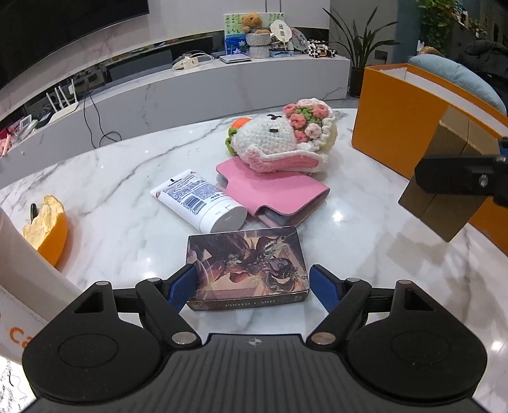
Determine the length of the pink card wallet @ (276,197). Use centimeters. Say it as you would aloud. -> Ten centimetres.
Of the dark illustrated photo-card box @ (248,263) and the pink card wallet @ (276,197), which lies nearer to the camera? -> The dark illustrated photo-card box.
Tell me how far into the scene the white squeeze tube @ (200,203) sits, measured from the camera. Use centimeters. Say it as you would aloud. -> Twenty centimetres.
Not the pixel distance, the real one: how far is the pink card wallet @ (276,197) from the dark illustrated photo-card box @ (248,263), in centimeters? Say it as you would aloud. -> Seven centimetres.
